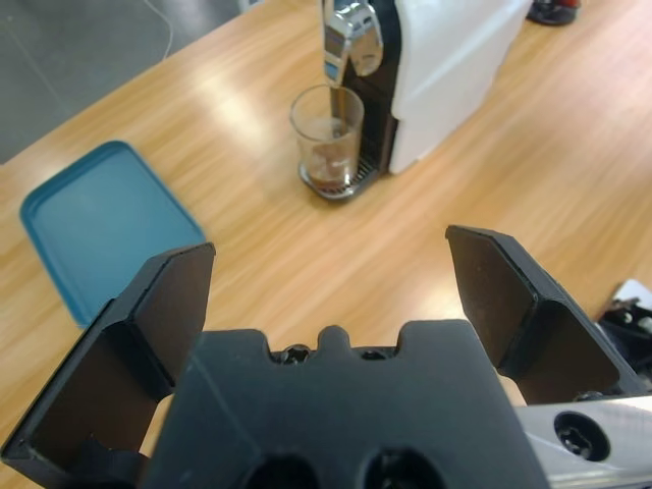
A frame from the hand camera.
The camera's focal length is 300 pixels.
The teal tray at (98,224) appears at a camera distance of 390 mm.
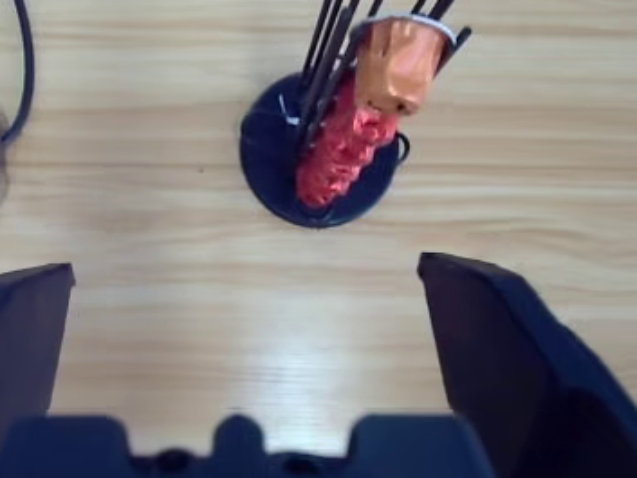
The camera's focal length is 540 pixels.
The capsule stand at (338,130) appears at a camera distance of 248 mm.
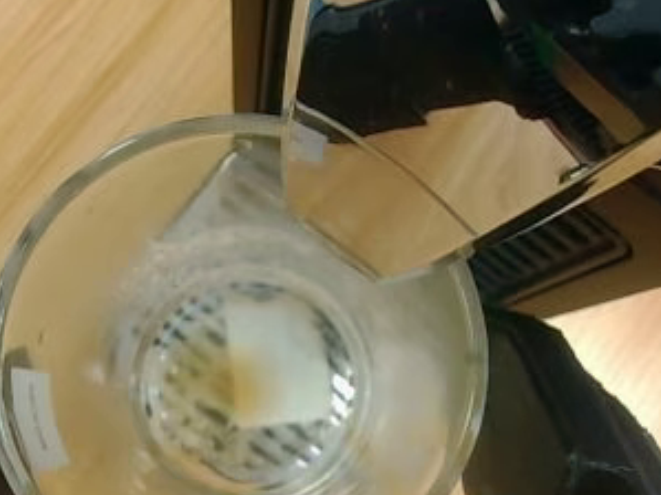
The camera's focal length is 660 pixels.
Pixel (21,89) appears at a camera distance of 215 mm.
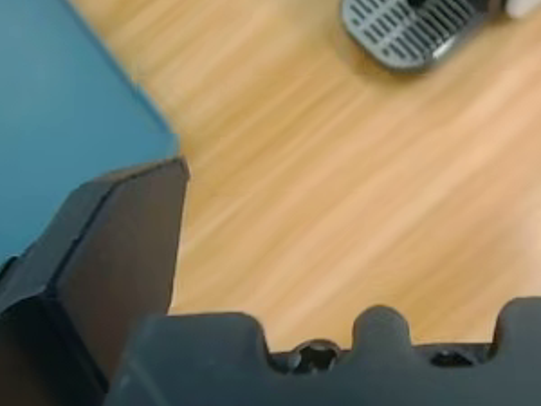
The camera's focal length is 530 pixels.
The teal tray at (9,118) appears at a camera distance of 438 mm.
